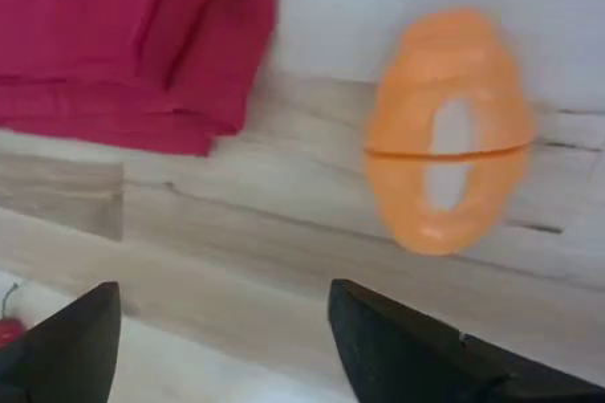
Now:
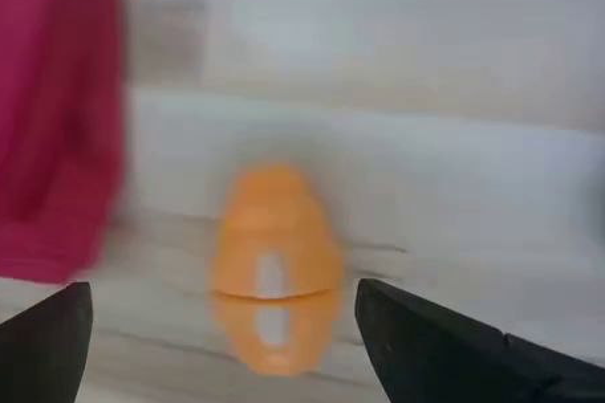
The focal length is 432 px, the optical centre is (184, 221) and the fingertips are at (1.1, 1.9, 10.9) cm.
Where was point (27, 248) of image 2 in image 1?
[169, 118]
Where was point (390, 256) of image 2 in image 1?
[599, 124]
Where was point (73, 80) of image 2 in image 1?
out of view
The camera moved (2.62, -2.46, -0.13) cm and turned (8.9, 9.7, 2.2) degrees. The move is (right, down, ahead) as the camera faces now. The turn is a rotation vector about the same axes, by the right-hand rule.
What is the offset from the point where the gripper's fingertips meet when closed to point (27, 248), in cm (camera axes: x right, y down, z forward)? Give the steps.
Match in image 1: (169, 118)
Lens distortion: small
With the camera's turn undone = (169, 118) rotated by (-8.9, -9.7, -2.2) degrees = (93, 188)
Disparity in x = 93 − 27 = 66 px
Pixels from centre = 93 − 184 = -91 px
Depth = (focal length × move right − pixels from centre × move ahead) ÷ disparity = (432 × 2.62 − (-91) × (-0.13)) ÷ 66 = (1131.84 − 11.83) ÷ 66 = 1120.01 ÷ 66 = 17.0 cm
Right of the camera = (x − centre x) × depth ÷ focal length = (27 − 184) × 17.0 ÷ 432 = -6.2 cm
Down from the camera = (y − centre y) × depth ÷ focal length = (248 − 221) × 17.0 ÷ 432 = 1.1 cm
Offset = (right, down, depth) − fingertips = (-6.2, 1.1, 17.0) − (1.1, 1.9, 10.9) = (-7.3, -0.8, 6.1) cm
If I closed now, would that point be between the fingertips? no
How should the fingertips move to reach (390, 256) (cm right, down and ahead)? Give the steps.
Match in image 1: (599, 124)
Lens distortion: small
With the camera's turn undone = (599, 124) rotated by (-8.9, -9.7, -2.2) degrees = (468, 188)
Disparity in x = 468 − 390 = 78 px
Pixels from centre = 468 − 184 = 284 px
Depth = (focal length × move right − pixels from centre × move ahead) ÷ disparity = (432 × 2.62 − 284 × (-0.13)) ÷ 78 = (1131.84 − (-36.92)) ÷ 78 = 1168.76 ÷ 78 = 15.0 cm
Right of the camera = (x − centre x) × depth ÷ focal length = (390 − 184) × 15.0 ÷ 432 = 7.2 cm
Down from the camera = (y − centre y) × depth ÷ focal length = (256 − 221) × 15.0 ÷ 432 = 1.2 cm
Offset = (right, down, depth) − fingertips = (7.2, 1.2, 15.0) − (1.1, 1.9, 10.9) = (6.1, -0.7, 4.1) cm
If I closed now, would that point be between the fingertips? no
